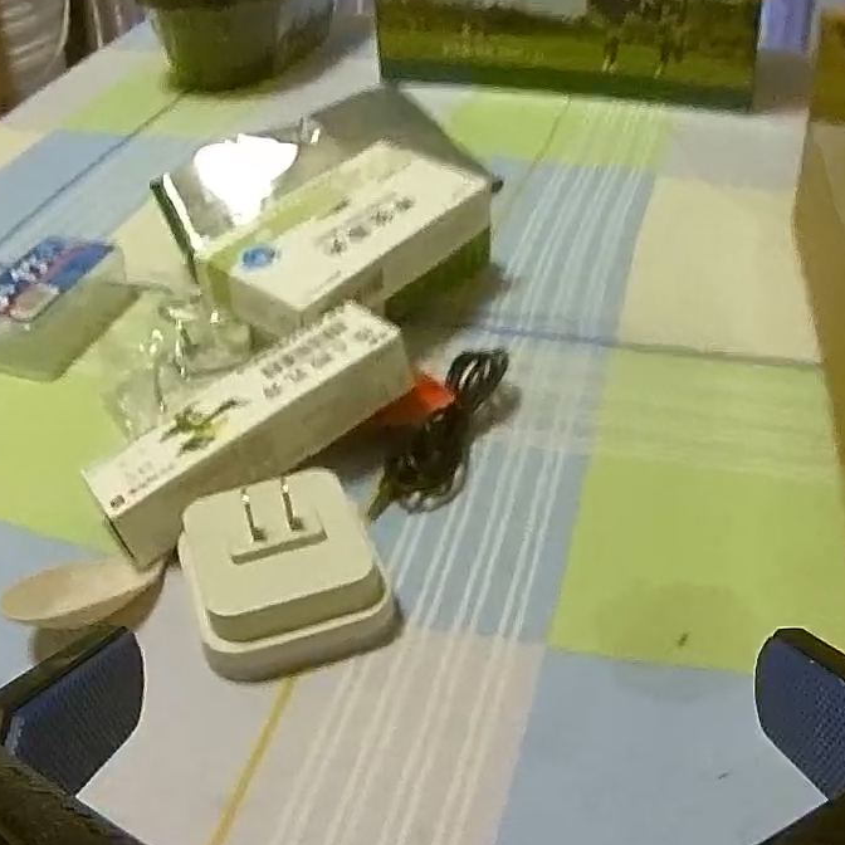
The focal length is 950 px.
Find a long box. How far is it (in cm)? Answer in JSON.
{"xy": [249, 421], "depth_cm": 32.9}
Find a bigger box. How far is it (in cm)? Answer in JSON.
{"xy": [346, 249], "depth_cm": 39.1}
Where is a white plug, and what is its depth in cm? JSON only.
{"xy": [284, 566], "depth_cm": 28.9}
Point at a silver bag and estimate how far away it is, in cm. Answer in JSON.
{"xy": [249, 162], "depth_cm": 46.0}
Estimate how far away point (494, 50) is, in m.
0.635
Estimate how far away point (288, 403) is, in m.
0.333
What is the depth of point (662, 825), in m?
0.245
